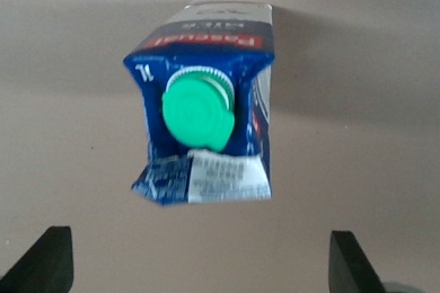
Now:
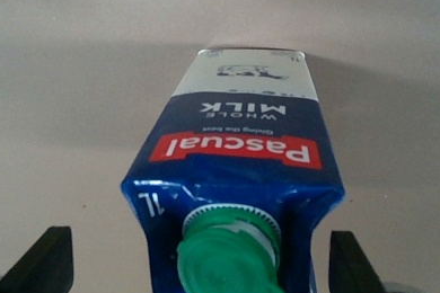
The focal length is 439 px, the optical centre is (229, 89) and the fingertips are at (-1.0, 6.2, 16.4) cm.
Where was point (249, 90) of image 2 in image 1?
[219, 18]
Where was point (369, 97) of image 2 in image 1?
[327, 40]
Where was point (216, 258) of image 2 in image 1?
[188, 99]
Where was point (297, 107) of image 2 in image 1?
[253, 25]
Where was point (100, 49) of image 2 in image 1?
[103, 8]
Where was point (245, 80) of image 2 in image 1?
[217, 14]
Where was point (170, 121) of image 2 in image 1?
[159, 32]
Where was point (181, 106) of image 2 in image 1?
[167, 27]
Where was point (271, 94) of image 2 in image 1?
[235, 19]
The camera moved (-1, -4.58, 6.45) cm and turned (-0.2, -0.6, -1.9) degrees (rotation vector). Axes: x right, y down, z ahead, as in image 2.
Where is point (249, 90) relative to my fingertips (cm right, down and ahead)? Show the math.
In image 1: (219, 18)
Lens distortion: small
Without the rotation = (219, 18) rotated by (0.2, 0.6, 1.9) degrees = (226, 16)
Parallax in y = 16 - 90 = -74 px
Pixels from centre = 16 - 89 = -73 px
Depth = (focal length * move down - pixels from centre * move ahead) / parallax = (439 * (-4.58) - (-73) * 6.45) / (-74) = (-2010.62 - (-470.85)) / (-74) = -1539.77 / (-74) = 20.8 cm
Right of the camera = (x - centre x) * depth / focal length = (249 - 229) * 20.8 / 439 = 0.9 cm
Down from the camera = (y - centre y) * depth / focal length = (90 - 89) * 20.8 / 439 = 0.0 cm
Offset = (right, down, depth) - fingertips = (0.9, 0.0, 20.8) - (-1.0, 6.2, 16.4) = (1.9, -6.2, 4.4) cm
Between the fingers? no
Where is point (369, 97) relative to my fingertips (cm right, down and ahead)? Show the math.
In image 1: (327, 40)
Lens distortion: small
Without the rotation = (327, 40) rotated by (0.2, 0.6, 1.9) degrees = (333, 42)
Parallax in y = 42 - 97 = -55 px
Pixels from centre = 42 - 89 = -47 px
Depth = (focal length * move down - pixels from centre * move ahead) / parallax = (439 * (-4.58) - (-47) * 6.45) / (-55) = (-2010.62 - (-303.15)) / (-55) = -1707.47 / (-55) = 31.0 cm
Right of the camera = (x - centre x) * depth / focal length = (369 - 229) * 31.0 / 439 = 9.9 cm
Down from the camera = (y - centre y) * depth / focal length = (97 - 89) * 31.0 / 439 = 0.6 cm
Offset = (right, down, depth) - fingertips = (9.9, 0.6, 31.0) - (-1.0, 6.2, 16.4) = (10.9, -5.6, 14.6) cm
Between the fingers? no
